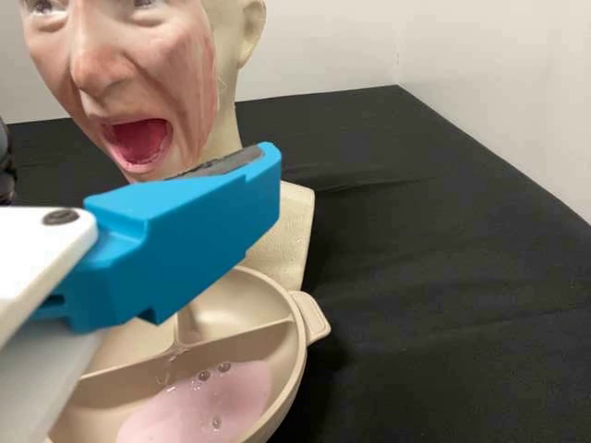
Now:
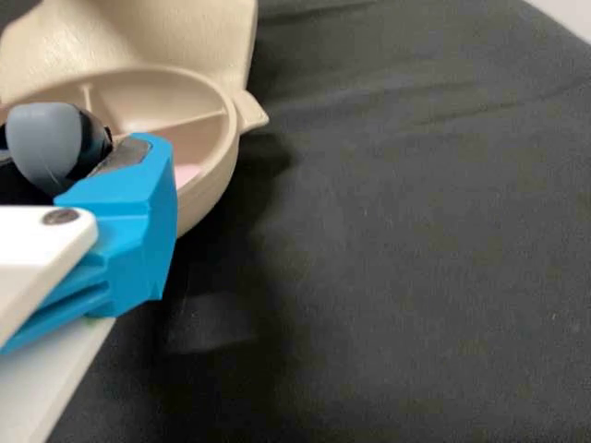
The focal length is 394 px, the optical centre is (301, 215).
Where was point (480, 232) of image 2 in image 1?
out of view
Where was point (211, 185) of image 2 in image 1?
[285, 410]
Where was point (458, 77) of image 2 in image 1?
[495, 273]
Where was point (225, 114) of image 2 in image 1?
[293, 322]
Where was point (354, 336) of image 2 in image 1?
out of view
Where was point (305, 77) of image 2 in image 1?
[353, 260]
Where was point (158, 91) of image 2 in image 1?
[231, 285]
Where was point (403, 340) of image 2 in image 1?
out of view
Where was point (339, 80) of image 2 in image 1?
[384, 266]
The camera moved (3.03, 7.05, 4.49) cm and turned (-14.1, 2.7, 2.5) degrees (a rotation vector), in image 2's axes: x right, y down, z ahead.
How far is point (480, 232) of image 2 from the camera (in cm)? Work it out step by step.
Same point in image 1: out of view, so can't triangulate
Estimated depth ≈ 21.9 cm
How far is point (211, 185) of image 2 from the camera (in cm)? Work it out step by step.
Same point in image 1: (285, 410)
Lens distortion: small
Without the rotation = (285, 410) rotated by (14.1, -2.7, -2.5) degrees = (274, 302)
Disparity in y = 302 - 185 = 117 px
Pixels from centre = 302 - 215 = 87 px
Depth = (focal length · move down - pixels from centre · move ahead) / disparity = (394 · 7.05 - 87 · 4.49) / 117 = (2777.7 - 390.63) / 117 = 2387.07 / 117 = 20.4 cm
